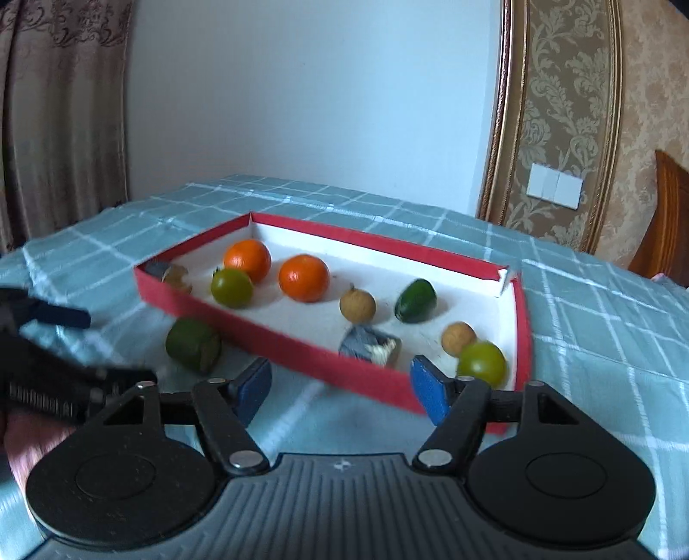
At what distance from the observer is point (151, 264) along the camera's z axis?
0.245 m

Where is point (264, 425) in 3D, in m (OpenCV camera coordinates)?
(-0.044, 0.077, 0.164)

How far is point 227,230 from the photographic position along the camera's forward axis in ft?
1.155

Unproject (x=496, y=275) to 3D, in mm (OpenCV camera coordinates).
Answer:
(157, -12, 302)

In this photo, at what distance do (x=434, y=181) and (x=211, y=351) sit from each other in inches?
31.88

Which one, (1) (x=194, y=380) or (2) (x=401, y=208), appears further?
(2) (x=401, y=208)

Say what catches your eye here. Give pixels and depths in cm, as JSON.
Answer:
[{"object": "green fruit", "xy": [416, 300], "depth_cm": 25.2}, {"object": "red box", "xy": [276, 340], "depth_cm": 18.8}]

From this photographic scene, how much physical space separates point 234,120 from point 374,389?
3.131 ft

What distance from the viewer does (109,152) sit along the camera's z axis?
86.4 centimetres

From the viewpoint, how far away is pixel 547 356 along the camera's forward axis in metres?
0.233

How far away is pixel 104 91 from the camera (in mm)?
730

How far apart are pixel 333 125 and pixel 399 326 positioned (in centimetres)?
74.8

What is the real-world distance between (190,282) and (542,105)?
0.864m

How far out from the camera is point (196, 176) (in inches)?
37.77

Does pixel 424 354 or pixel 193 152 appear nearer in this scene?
pixel 424 354

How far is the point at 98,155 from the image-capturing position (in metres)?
0.823

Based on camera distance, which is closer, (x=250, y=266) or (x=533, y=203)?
(x=250, y=266)

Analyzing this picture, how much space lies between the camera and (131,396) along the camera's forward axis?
7.2cm
